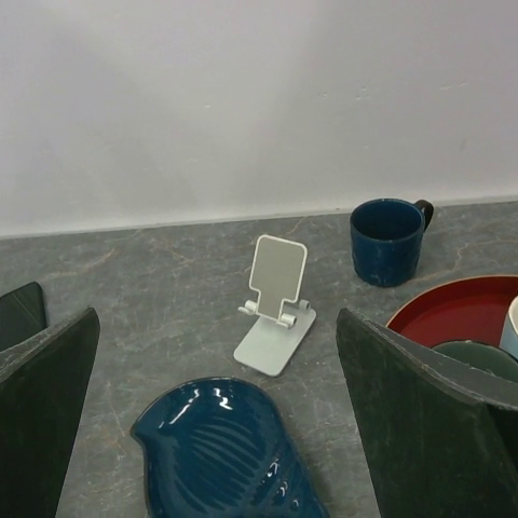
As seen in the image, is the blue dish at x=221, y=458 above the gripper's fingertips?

no

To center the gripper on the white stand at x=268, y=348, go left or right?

right

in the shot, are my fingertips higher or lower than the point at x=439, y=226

lower

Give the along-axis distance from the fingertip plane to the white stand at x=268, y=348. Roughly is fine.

17 centimetres

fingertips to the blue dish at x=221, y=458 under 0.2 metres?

no

